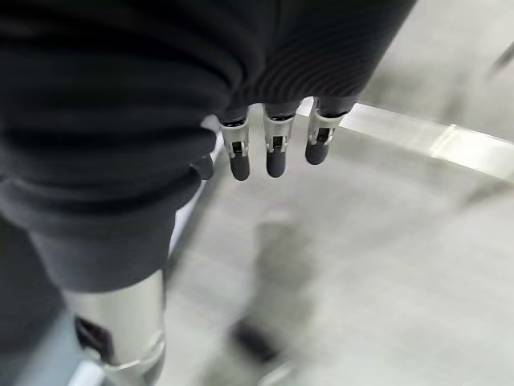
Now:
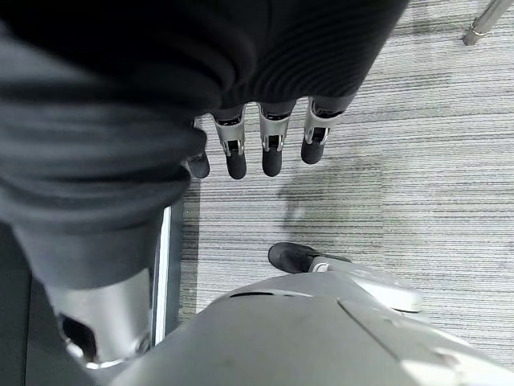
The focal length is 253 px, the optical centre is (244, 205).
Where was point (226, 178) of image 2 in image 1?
[225, 225]
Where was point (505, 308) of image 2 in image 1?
out of view
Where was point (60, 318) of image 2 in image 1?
on the gripper
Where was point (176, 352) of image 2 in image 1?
out of view
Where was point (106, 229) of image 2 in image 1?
on the gripper
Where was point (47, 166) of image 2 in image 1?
on the gripper
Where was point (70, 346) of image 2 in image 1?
on the gripper
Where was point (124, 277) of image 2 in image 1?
on the gripper
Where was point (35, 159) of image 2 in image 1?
on the gripper
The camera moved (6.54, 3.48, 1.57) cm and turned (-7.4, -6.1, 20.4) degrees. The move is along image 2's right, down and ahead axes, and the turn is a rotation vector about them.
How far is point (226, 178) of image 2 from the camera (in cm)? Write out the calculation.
Match in image 1: (225, 225)
Lens distortion: small
Corrected for the turn = (225, 225) rotated by (7.4, 6.1, -20.4) degrees = (254, 194)
Shift in x = 254 - 226 = 28 px
Pixels from centre = 254 - 244 = 10 px
Depth = (focal length * move right - pixels from centre * move ahead) / shift = (253 * 6.54 - 10 * 1.57) / 28 = (1654.62 - 15.7) / 28 = 1638.92 / 28 = 58.5 cm
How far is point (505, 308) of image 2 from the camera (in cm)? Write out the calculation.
Match in image 1: out of view, so can't triangulate
Depth by eye: about 46.2 cm
